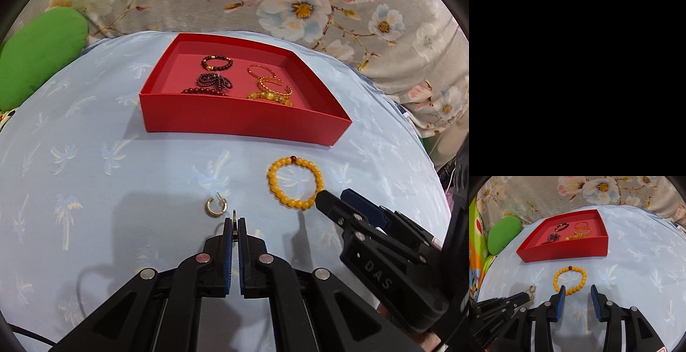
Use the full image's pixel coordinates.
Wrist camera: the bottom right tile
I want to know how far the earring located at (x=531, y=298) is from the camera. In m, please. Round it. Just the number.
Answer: 0.15
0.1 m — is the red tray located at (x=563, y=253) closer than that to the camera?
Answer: No.
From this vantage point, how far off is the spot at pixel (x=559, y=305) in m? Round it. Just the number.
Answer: 0.08
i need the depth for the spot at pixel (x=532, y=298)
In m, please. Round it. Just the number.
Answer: 0.15
